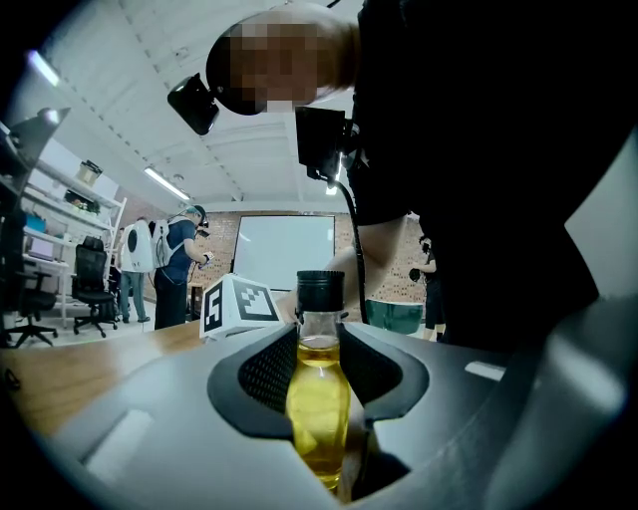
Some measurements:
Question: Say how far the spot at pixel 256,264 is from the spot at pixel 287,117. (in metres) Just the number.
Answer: 1.76

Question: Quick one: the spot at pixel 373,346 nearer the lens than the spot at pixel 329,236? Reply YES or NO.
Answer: YES

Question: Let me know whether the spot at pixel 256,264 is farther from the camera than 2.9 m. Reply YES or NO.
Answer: NO

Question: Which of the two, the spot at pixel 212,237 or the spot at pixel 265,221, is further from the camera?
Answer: spot at pixel 212,237

